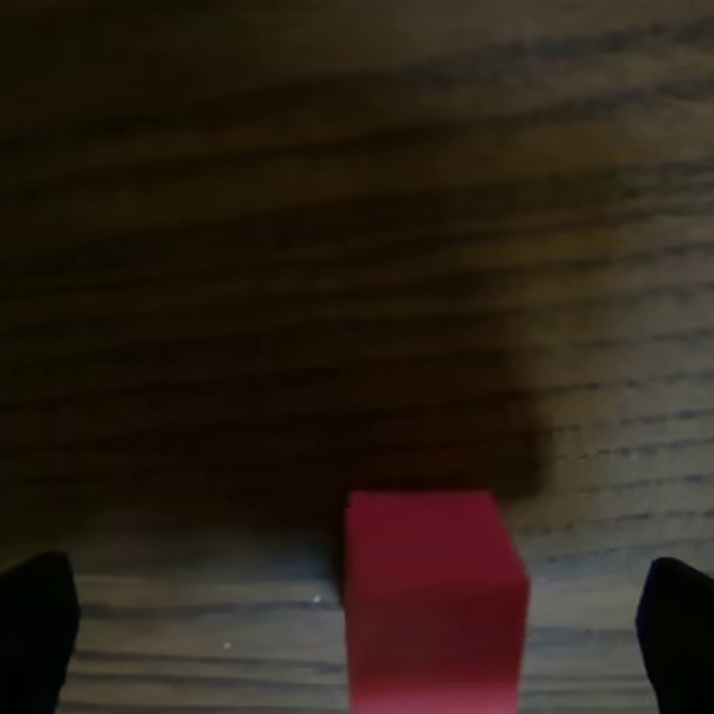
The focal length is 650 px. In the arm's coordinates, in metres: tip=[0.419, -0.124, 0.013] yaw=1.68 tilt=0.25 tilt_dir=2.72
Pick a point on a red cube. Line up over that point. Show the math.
Red cube: at (433, 595)
Where the gripper would land: (350, 596)
Error right in the picture ≈ 0.011 m
Error up in the picture ≈ 0.004 m
Picture right, in the arm's axes = (cos(yaw), sin(yaw)) = (cos(1.68), sin(1.68)) = (-0.109, 0.994)
Picture up, in the arm's axes = (-sin(yaw), cos(yaw)) = (-0.994, -0.109)
Move = error right × picture right + error up × picture up = 0.011 × (-0.109, 0.994) + 0.004 × (-0.994, -0.109) = (-0.005, 0.010) m
New position = tip + move = (0.419, -0.124) + (-0.005, 0.010) = (0.414, -0.114) m
Length of the move = √((-0.005)² + 0.010²) = 0.011 m
Lined up to begin with (within 0.02 m)? 0.011 < 0.02, so yes
